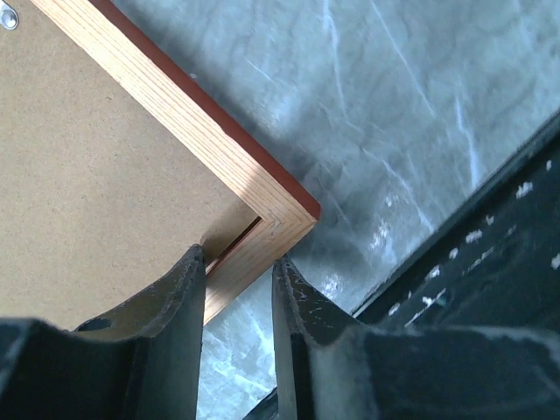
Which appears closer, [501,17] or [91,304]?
[501,17]

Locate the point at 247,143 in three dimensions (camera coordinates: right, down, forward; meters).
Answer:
(-0.012, -0.024, 0.136)

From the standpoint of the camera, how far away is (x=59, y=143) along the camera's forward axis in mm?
149

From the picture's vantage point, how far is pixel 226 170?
13.6cm

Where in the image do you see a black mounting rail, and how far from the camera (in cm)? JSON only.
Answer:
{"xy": [519, 263], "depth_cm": 14.1}

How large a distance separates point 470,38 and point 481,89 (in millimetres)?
16

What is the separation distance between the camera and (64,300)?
178 mm

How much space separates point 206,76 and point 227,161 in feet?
0.11

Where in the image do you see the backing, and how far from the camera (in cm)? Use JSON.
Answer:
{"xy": [21, 157], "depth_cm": 15.3}

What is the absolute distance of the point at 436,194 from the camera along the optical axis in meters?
0.14

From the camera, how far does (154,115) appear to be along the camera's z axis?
0.13 m

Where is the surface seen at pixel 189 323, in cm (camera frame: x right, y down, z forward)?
(-2.1, 2.7, 8.7)

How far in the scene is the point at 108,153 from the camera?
14.8 cm

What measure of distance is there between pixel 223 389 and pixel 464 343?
0.18 meters

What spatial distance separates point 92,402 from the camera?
0.04m

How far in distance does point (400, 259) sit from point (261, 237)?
5.5 cm

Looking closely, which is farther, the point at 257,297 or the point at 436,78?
the point at 257,297

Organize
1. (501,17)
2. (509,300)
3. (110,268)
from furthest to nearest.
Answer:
(110,268) > (509,300) > (501,17)

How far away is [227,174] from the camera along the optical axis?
0.447 feet
